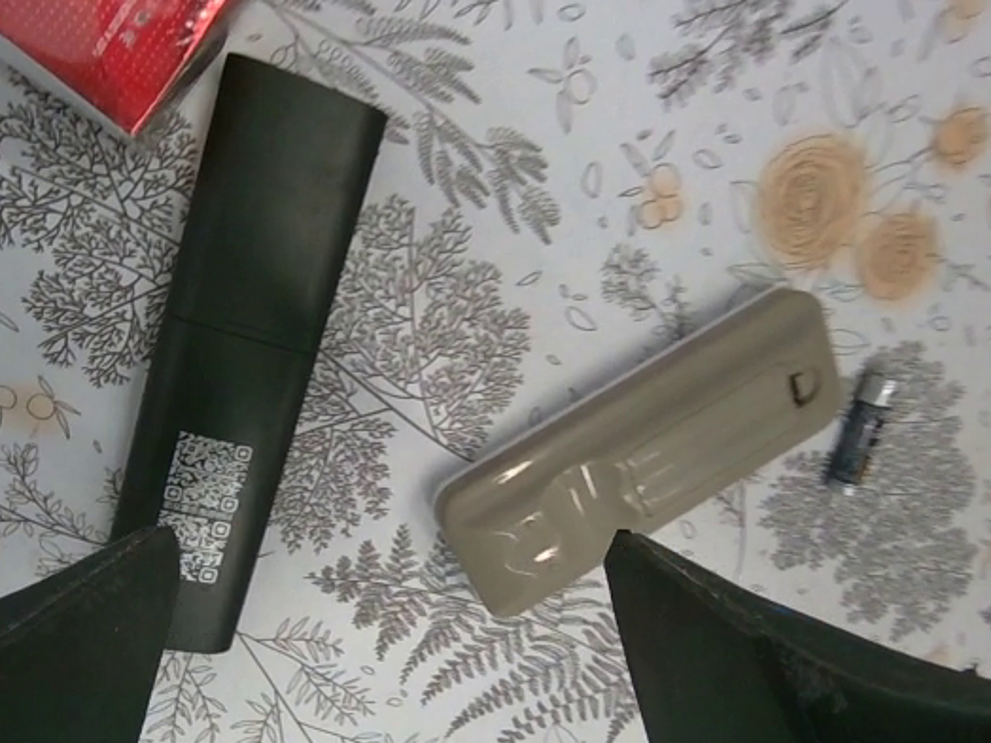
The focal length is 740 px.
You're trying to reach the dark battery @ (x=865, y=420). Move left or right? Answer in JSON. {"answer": "right"}
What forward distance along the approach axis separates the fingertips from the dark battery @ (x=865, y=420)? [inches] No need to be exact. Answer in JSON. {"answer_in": 4}
